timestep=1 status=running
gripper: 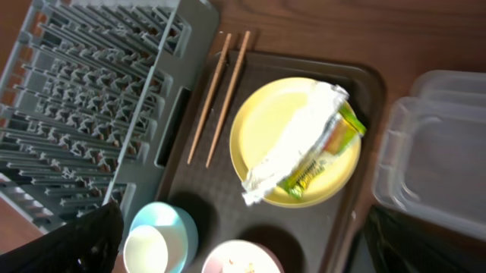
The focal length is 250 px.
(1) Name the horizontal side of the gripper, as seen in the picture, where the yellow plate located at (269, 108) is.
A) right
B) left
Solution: A
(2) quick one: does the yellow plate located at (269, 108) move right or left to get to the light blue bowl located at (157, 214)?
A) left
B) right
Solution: A
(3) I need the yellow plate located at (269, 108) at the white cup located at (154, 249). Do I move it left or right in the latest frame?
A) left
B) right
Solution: A
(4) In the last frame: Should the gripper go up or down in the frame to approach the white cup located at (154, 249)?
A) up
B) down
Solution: B
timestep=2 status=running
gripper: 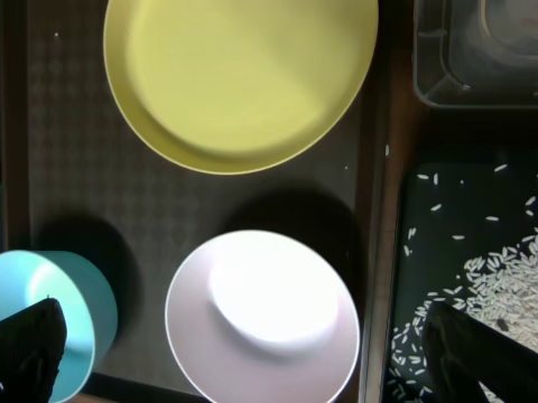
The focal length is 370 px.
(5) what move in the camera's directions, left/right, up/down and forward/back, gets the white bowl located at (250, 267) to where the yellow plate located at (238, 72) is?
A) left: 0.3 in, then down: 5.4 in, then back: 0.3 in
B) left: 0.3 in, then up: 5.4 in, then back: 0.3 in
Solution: B
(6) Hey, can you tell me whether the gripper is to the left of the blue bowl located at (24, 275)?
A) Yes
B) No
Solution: B
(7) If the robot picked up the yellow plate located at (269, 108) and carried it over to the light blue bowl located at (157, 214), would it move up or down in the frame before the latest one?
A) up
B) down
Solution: B
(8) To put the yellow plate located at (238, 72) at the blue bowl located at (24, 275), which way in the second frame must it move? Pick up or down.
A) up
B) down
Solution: B
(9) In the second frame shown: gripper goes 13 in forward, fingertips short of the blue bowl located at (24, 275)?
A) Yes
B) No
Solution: B
